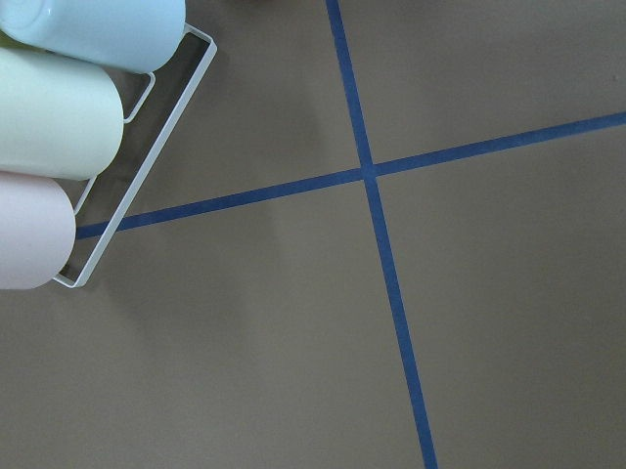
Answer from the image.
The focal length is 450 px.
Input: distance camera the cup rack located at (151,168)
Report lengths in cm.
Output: 36.7 cm
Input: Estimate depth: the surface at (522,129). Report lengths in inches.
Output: 14.0 in
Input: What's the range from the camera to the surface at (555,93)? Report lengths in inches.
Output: 14.0 in
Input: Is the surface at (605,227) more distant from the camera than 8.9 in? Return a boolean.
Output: true
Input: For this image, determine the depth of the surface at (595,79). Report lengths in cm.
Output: 35.5 cm
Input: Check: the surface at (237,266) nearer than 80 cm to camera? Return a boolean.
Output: true
